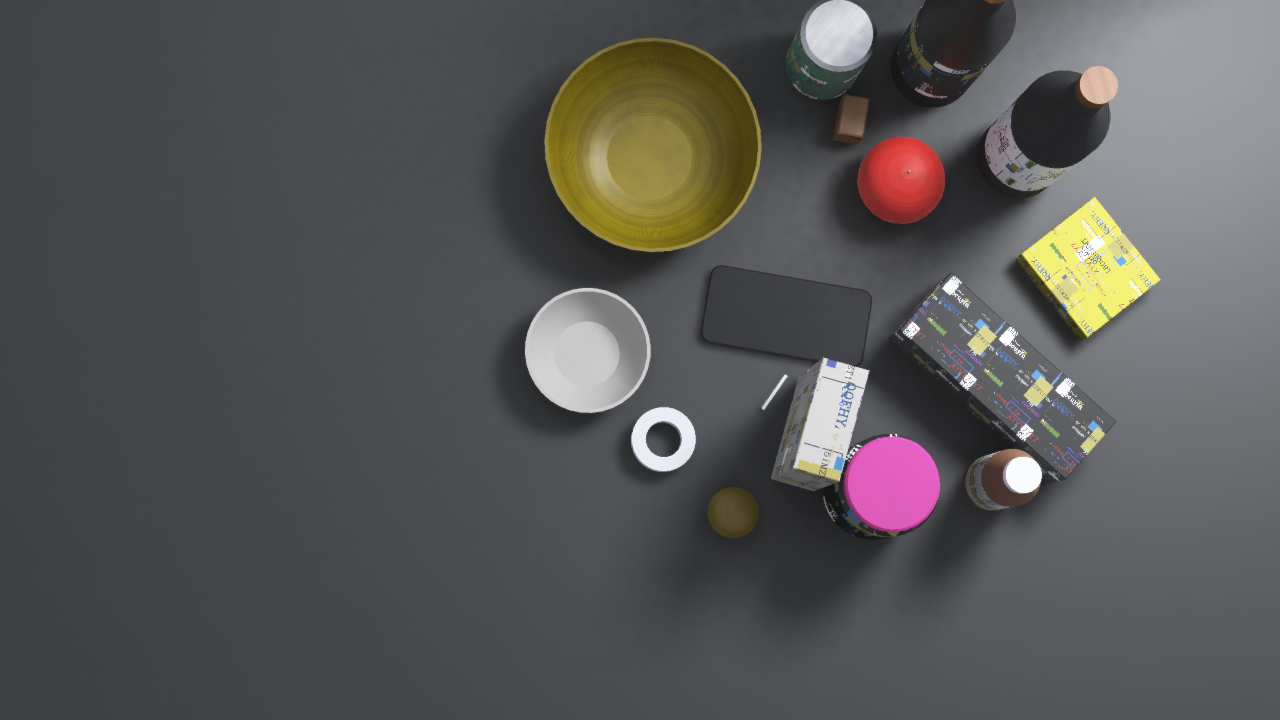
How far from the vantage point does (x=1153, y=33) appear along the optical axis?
2.134 m

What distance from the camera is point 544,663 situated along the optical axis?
6.724 ft

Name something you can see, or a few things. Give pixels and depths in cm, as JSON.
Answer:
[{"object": "phone", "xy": [785, 316], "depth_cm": 208.3}, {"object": "jar", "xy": [884, 488], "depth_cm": 195.0}]

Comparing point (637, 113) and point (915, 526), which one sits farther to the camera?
point (637, 113)

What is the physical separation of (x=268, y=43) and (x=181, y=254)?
0.205 metres

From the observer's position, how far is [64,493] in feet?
6.706

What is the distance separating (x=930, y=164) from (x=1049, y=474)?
29.2 centimetres

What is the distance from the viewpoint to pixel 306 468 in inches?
80.97

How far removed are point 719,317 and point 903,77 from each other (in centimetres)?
26.9

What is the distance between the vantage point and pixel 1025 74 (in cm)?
212.4

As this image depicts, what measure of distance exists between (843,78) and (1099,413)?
36.6 cm

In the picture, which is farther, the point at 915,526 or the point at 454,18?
the point at 454,18

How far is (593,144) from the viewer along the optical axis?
209.1 cm

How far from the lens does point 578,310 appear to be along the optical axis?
207.0cm

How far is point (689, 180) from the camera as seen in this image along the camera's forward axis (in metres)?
2.094

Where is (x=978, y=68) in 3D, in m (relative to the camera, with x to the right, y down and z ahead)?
(0.286, -0.246, 1.971)

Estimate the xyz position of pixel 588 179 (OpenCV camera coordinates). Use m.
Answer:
(-0.046, -0.161, 2.083)
